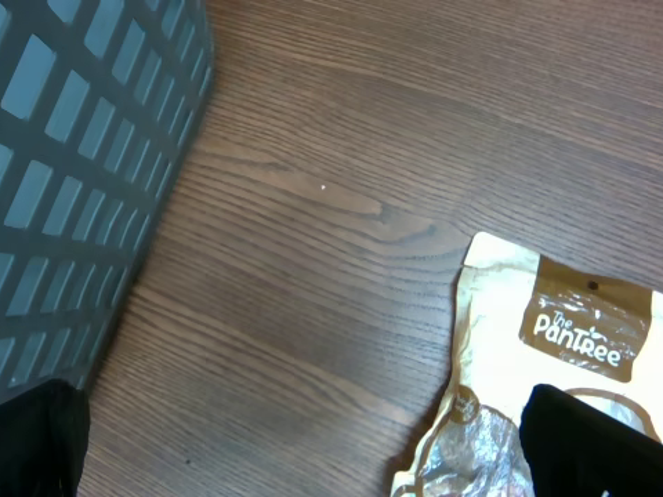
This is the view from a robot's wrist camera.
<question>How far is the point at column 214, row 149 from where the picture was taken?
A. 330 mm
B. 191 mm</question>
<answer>A. 330 mm</answer>
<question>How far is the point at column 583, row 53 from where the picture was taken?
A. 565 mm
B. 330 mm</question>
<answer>B. 330 mm</answer>
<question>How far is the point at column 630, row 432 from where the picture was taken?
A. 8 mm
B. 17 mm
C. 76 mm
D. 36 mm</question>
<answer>C. 76 mm</answer>
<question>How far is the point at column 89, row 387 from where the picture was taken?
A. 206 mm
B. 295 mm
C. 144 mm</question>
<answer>B. 295 mm</answer>
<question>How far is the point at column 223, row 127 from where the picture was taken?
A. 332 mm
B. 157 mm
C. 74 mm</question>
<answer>A. 332 mm</answer>
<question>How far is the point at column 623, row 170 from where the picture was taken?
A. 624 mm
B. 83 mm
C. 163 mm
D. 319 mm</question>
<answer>D. 319 mm</answer>
